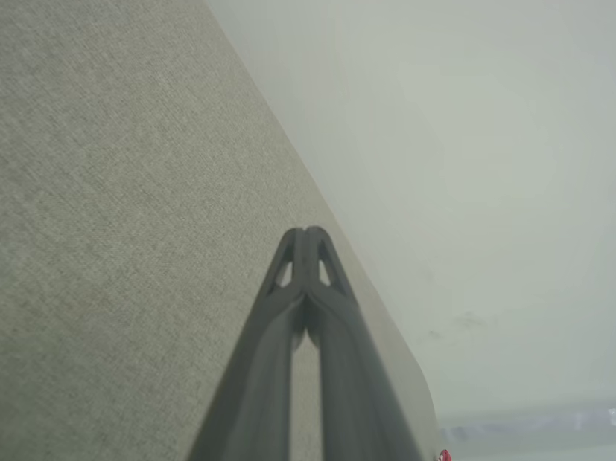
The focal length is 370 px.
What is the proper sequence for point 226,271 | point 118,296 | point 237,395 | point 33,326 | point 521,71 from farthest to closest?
1. point 521,71
2. point 226,271
3. point 118,296
4. point 33,326
5. point 237,395

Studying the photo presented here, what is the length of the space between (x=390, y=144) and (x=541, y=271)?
456 millimetres

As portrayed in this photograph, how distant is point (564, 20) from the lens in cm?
47.7

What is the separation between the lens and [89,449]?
152 mm

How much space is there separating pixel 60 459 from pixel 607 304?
1.027m

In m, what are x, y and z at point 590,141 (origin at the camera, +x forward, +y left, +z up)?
(0.580, -0.475, 0.149)

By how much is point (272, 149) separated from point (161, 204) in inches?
6.83

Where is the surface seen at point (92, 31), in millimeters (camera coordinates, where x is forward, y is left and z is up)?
(204, 123, 114)

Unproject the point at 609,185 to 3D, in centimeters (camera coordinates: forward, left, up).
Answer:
(62.3, -54.5, 8.1)

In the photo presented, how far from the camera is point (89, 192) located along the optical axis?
176 mm

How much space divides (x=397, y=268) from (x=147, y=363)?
27.21 inches

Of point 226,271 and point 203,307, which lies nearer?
point 203,307

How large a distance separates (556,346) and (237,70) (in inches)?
39.76

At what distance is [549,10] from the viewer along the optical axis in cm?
47.2

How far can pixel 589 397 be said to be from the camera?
3.365 ft

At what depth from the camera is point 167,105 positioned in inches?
9.55

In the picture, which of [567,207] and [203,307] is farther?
[567,207]

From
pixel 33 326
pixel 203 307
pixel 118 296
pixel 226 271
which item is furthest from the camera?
pixel 226 271

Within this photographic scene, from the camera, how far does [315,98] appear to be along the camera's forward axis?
595mm

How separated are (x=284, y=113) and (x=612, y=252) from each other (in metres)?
0.713

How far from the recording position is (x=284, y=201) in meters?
0.351

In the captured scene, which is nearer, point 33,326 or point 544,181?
point 33,326

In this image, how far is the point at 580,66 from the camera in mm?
510
